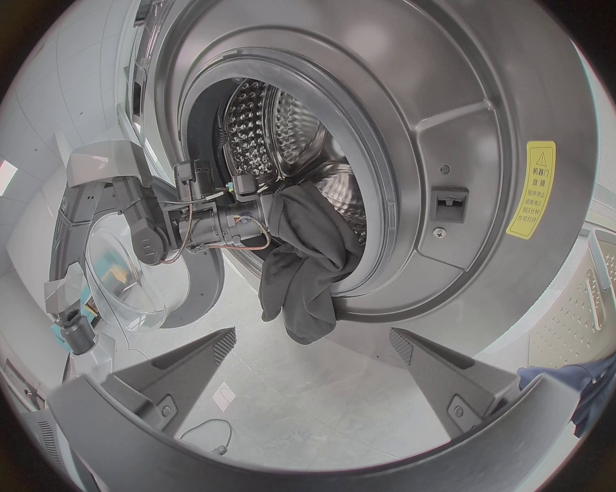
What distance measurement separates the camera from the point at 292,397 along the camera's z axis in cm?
37.1

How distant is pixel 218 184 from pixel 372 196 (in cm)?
29.5

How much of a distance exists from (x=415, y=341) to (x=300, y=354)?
20.02 inches

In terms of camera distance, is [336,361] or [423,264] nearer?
[423,264]

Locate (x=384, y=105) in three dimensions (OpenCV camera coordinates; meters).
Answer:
(0.039, -0.073, 0.066)

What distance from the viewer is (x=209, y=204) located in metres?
0.19

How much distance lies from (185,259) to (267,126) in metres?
0.43

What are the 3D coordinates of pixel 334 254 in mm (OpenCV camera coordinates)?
(30, 10, 193)

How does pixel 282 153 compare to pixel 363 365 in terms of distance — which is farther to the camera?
pixel 282 153

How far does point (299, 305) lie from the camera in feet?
0.84

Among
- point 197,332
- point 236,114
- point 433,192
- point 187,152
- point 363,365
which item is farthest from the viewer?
point 197,332

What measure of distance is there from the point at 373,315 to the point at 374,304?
32 millimetres

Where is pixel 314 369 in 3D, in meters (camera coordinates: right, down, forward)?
(0.018, 0.365, 0.422)

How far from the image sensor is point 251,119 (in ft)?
1.24

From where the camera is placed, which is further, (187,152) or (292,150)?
(292,150)

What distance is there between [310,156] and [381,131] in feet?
1.28

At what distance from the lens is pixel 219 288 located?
392 millimetres

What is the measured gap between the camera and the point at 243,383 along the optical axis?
43.8 centimetres

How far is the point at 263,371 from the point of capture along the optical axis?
0.46 m

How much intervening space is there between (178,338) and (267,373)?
2.039 feet

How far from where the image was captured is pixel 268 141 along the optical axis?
1.492ft

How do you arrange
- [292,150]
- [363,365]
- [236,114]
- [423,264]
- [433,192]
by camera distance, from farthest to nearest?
[292,150] → [363,365] → [236,114] → [423,264] → [433,192]

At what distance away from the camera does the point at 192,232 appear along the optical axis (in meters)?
0.19
